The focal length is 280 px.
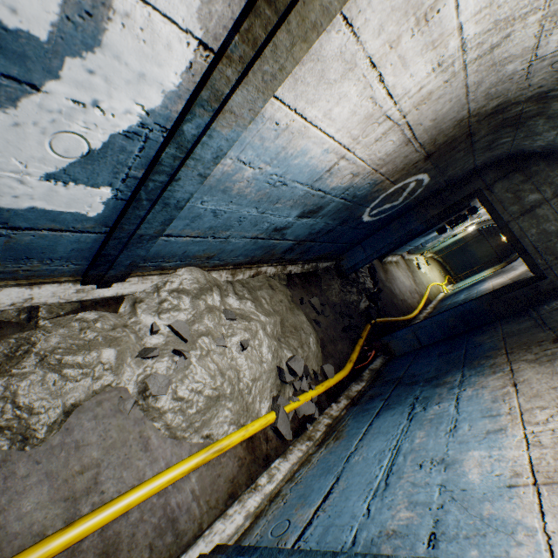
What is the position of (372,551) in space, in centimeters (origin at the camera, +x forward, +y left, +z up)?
(104, -35, -102)

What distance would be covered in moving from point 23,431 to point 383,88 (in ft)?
7.69

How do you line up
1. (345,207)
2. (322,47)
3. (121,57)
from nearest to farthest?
(121,57) < (322,47) < (345,207)

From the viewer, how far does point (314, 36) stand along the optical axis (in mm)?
927

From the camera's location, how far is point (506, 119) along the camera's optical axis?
7.32ft

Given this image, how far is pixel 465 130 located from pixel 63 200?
2.72m

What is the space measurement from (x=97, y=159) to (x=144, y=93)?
31cm

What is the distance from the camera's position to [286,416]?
2365 mm

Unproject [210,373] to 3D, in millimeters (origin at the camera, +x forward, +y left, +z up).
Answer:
(1979, 485, -671)

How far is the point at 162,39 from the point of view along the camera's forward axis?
2.56 feet

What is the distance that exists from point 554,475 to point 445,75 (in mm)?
1836

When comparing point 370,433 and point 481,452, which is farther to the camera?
point 370,433

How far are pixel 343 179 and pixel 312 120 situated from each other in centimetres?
77

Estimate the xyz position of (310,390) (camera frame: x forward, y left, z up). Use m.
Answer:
(2.75, -0.31, -1.10)

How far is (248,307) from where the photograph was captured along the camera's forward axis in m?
2.60

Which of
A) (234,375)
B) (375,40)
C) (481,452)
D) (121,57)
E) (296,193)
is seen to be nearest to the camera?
(121,57)

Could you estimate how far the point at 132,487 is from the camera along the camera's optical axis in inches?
58.1

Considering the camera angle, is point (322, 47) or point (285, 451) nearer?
point (322, 47)

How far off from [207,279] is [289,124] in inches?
57.5

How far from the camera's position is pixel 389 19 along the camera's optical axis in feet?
3.40

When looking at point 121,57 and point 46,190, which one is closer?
point 121,57

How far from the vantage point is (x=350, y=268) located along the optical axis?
4375 mm

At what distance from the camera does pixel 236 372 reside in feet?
7.22
